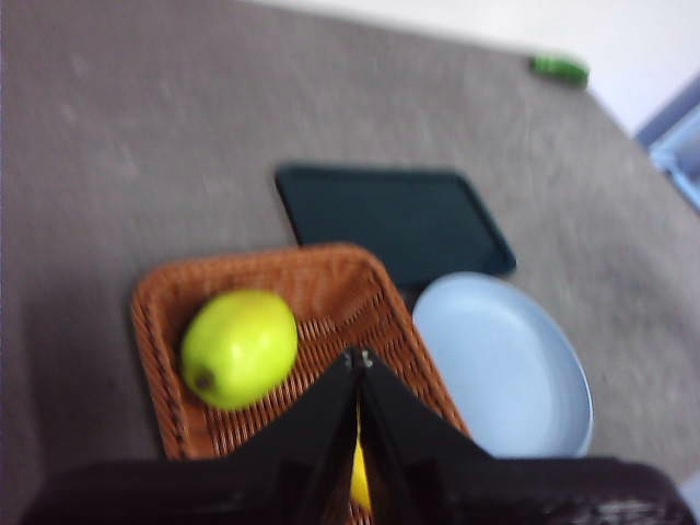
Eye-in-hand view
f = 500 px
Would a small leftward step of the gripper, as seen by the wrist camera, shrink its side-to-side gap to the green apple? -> yes
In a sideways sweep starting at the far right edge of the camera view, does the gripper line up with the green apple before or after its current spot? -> after
